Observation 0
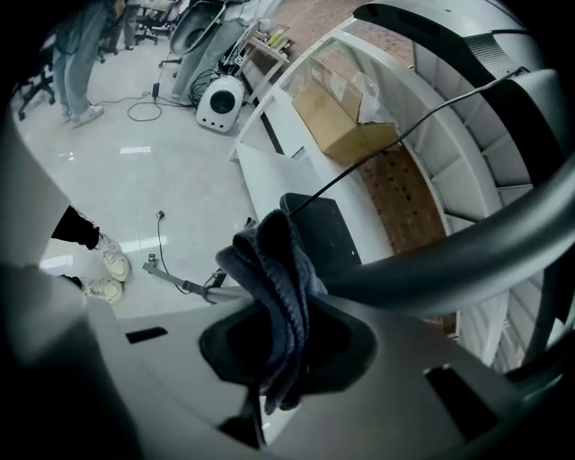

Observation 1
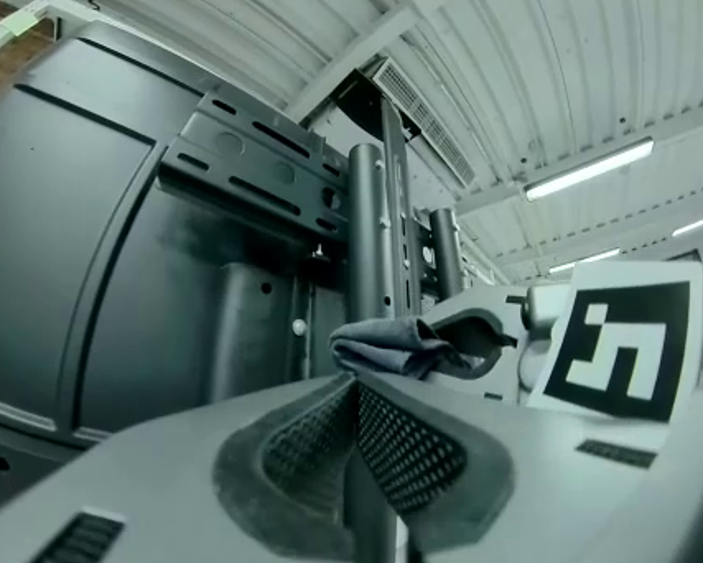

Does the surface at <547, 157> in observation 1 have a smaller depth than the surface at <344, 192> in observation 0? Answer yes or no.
no
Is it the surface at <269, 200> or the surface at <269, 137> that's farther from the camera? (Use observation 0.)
the surface at <269, 137>
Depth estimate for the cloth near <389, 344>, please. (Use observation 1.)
16.3 cm
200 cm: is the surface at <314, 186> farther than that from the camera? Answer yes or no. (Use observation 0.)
no
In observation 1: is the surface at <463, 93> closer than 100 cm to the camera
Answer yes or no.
no
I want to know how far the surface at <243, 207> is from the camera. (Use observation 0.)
88.0 cm
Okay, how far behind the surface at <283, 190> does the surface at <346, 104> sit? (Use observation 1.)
29.2 cm
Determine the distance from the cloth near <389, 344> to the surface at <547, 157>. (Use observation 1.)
260.1 cm
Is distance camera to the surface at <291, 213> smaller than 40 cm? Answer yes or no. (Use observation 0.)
yes
